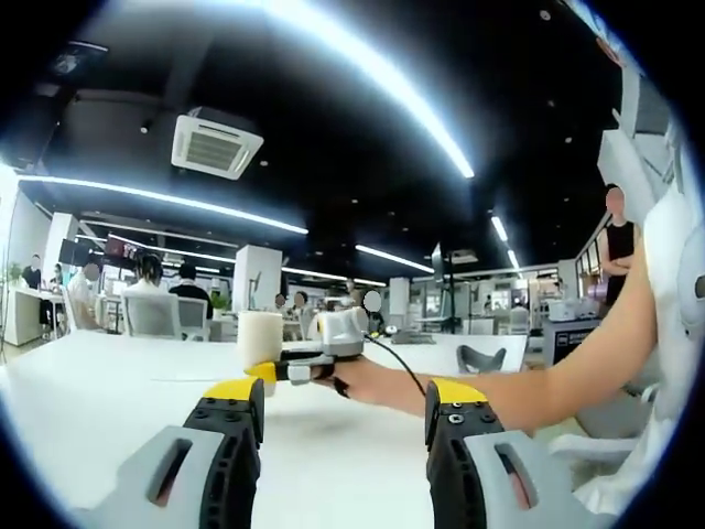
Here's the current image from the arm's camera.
d(the surface at (208,137), the surface at (383,121))	178 cm
closest between the surface at (468,303) and the surface at (383,121)	the surface at (383,121)
the surface at (390,328) → the surface at (399,214) length	269 cm
proximity winner the surface at (390,328) vs the surface at (255,181)	the surface at (390,328)
depth difference (the surface at (399,214) farther than the surface at (208,137))	216 cm
viewer distance to the surface at (296,391)	50 cm
